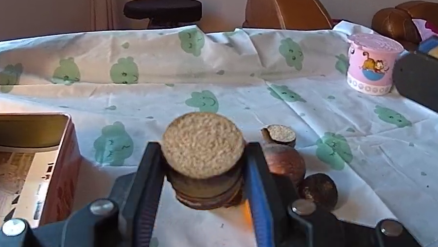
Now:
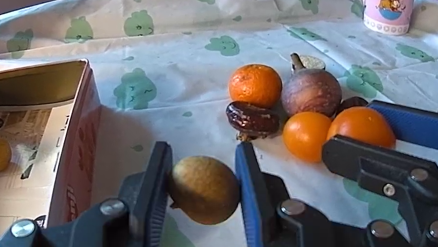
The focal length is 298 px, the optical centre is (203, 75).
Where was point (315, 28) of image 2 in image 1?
[296, 86]
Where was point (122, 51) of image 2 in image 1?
[105, 98]
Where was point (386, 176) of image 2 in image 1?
moved
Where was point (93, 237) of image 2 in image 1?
on the gripper
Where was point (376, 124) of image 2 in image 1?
moved
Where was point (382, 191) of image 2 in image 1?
moved
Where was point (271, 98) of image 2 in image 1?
hidden
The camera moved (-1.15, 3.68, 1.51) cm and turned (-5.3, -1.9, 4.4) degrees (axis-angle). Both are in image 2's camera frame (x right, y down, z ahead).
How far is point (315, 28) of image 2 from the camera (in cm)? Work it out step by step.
Match in image 1: (296, 86)
Lens distortion: too large to triangulate
Estimated depth: about 43.9 cm
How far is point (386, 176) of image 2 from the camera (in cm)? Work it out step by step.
Match in image 1: it moved, so can't triangulate
Estimated depth: about 9.1 cm
